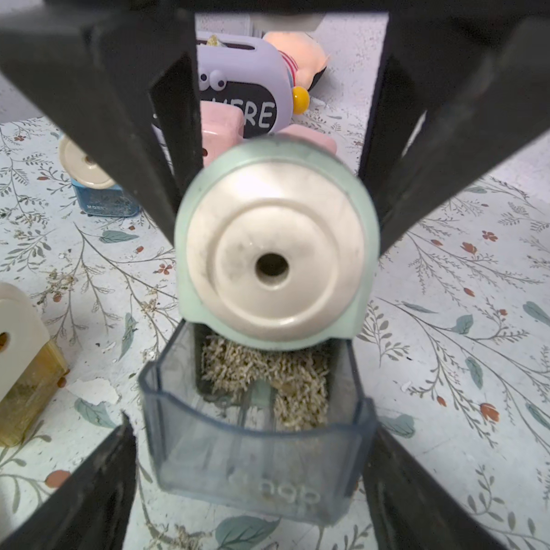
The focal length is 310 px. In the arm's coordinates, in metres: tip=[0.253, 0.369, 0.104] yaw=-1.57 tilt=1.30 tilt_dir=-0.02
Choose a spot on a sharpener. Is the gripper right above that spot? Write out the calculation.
Sharpener: pixel (272, 248)
Spot straight below the gripper: (241, 516)
Offset right in the image ~ 0.003 m
Offset up in the image ~ 0.023 m
Image right, in the arm's axes = (cos(yaw), sin(yaw)) = (cos(-1.57), sin(-1.57)) = (0.001, -1.000)
Image up, in the arm's axes = (-sin(yaw), cos(yaw)) = (1.000, 0.001)
Move = offset right * image right + offset up * image up = 0.003 * (0.001, -1.000) + 0.023 * (1.000, 0.001) = (0.023, -0.003) m
Goal = tip + move = (0.253, 0.369) + (0.023, -0.003) = (0.276, 0.366) m
Distance to move = sqrt(0.023**2 + (-0.003)**2) = 0.023 m
Lined up (within 0.02 m)? 0.023 >= 0.02, so no
